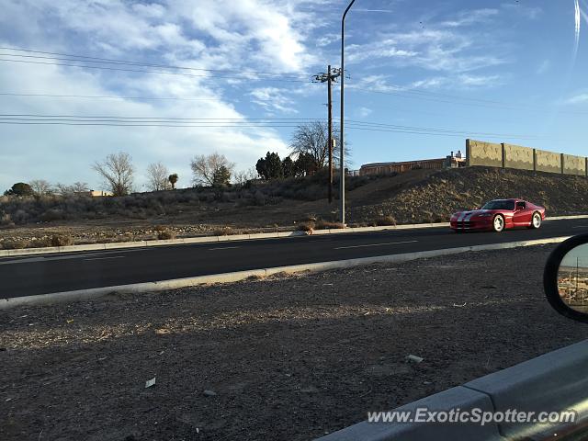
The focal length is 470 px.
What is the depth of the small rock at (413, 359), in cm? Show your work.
Opposite edges: (405, 356), (423, 361)
Physical span ≈ 16.3 cm
Span in pixels = √((423 - 405)² + (361 - 356)²) = 19 px
Distance = focal length · physical span / span in pixels = 470 · 16.3 / 19 = 403.2 cm
